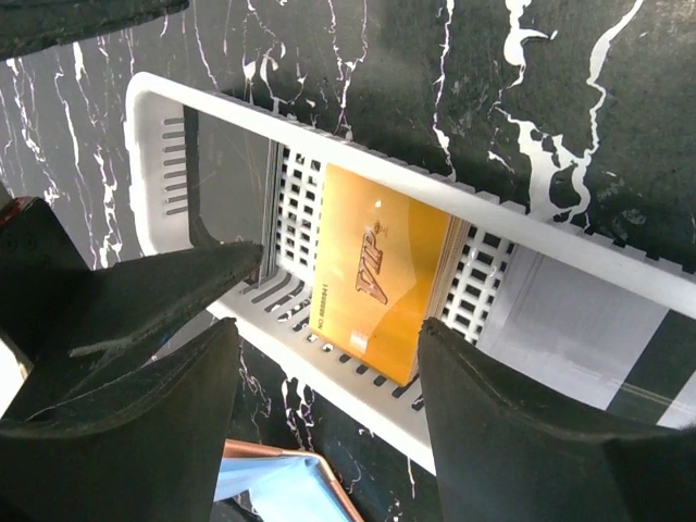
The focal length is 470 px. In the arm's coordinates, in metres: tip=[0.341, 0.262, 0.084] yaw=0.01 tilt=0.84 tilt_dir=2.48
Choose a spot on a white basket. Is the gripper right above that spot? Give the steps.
White basket: pixel (270, 309)
Spot straight below the gripper: (405, 280)
Offset right in the picture: about -0.074 m
Offset up in the picture: about -0.036 m
Picture right, in the arm's axes = (cos(yaw), sin(yaw)) = (cos(0.01), sin(0.01)) = (1.000, 0.010)
Picture up, in the arm's axes = (-sin(yaw), cos(yaw)) = (-0.010, 1.000)
Move = offset right * picture right + offset up * picture up = -0.074 * (1.000, 0.010) + (-0.036) * (-0.010, 1.000) = (-0.074, -0.037) m
New position = tip + move = (0.341, 0.262) + (-0.074, -0.037) = (0.267, 0.225) m
Length of the move = sqrt((-0.074)^2 + (-0.037)^2) = 0.083 m
Lined up (within 0.02 m)? 0.083 >= 0.02, so no
